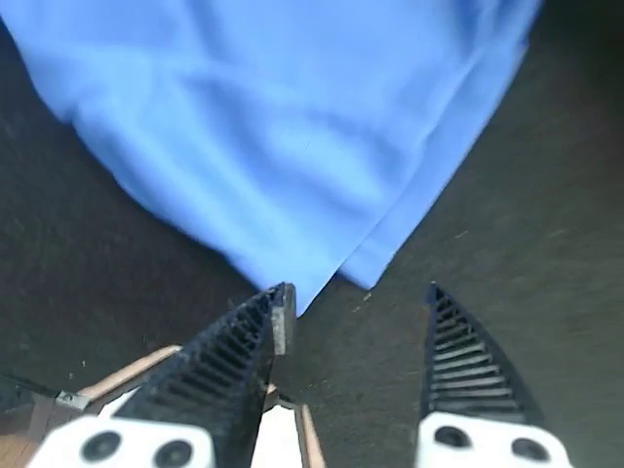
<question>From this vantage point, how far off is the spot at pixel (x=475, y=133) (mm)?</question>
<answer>181 mm</answer>
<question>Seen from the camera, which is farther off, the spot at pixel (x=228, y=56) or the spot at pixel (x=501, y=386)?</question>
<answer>the spot at pixel (x=228, y=56)</answer>
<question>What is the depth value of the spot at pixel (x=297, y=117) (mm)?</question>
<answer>176 mm</answer>
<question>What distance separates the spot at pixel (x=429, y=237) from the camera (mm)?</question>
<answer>199 mm</answer>
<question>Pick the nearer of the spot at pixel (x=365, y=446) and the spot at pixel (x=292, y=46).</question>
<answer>the spot at pixel (x=292, y=46)</answer>
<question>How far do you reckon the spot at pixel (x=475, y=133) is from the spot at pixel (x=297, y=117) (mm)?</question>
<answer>73 mm</answer>
